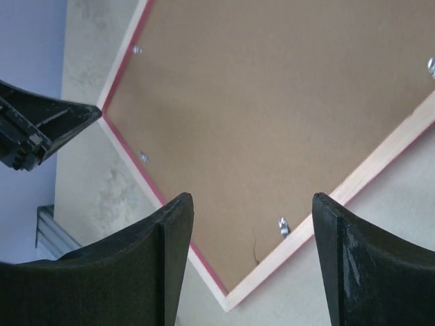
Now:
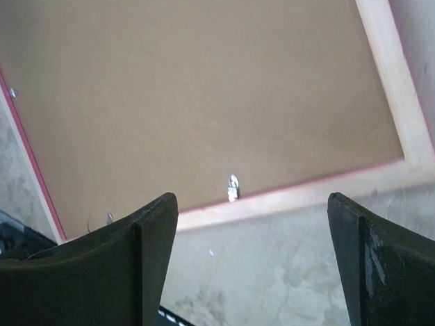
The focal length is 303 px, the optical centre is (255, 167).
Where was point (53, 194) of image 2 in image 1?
hidden
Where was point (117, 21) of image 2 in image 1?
[300, 155]
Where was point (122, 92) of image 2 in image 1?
[285, 216]
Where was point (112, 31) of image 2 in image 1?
[291, 160]
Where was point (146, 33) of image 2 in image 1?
[334, 178]
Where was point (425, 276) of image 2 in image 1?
on the gripper
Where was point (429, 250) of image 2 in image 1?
on the gripper
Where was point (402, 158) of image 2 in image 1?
out of view
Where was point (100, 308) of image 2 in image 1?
on the gripper
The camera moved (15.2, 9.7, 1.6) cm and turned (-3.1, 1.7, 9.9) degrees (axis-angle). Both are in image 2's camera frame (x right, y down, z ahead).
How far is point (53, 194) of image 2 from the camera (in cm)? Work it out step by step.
Same point in image 1: hidden, so can't triangulate
Depth: about 40.0 cm
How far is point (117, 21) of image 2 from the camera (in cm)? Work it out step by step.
Same point in image 1: (300, 155)
Lens distortion: small
Corrected for the turn = (300, 155) rotated by (3.1, -1.7, -9.9) degrees = (287, 132)
Shift in x = 287 - 117 = 170 px
Pixels from centre = 287 - 255 = 32 px
Depth = (focal length * move right - pixels from centre * move ahead) / shift = (303 * 15.2 - 32 * 1.6) / 170 = (4605.6 - 51.2) / 170 = 4554.4 / 170 = 26.8 cm
